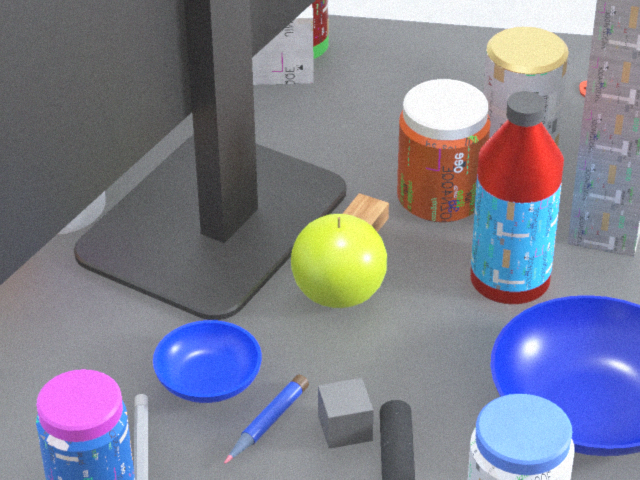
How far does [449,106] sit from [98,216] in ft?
1.089

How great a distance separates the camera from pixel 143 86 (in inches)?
51.22

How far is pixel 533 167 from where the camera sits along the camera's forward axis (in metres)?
1.322

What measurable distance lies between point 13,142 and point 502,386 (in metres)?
0.421

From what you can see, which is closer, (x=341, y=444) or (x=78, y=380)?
(x=78, y=380)

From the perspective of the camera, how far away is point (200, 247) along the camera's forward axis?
1452 mm

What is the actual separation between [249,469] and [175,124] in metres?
0.294

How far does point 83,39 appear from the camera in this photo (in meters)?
1.207

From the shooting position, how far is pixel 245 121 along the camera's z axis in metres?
1.413

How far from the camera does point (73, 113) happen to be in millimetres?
1228

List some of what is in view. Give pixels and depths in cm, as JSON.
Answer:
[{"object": "jar", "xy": [521, 441], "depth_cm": 113.9}, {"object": "bottle", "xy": [516, 205], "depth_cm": 133.8}]

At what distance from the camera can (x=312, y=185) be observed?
59.70 inches

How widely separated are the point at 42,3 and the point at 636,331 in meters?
0.545

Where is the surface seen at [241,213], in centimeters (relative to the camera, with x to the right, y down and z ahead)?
(-6.9, -2.3, 146.5)

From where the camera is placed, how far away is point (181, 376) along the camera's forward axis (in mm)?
1341

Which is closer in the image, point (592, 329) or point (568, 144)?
point (592, 329)

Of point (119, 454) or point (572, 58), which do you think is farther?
point (572, 58)

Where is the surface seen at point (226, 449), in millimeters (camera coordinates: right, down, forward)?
(-72, 162, 1286)
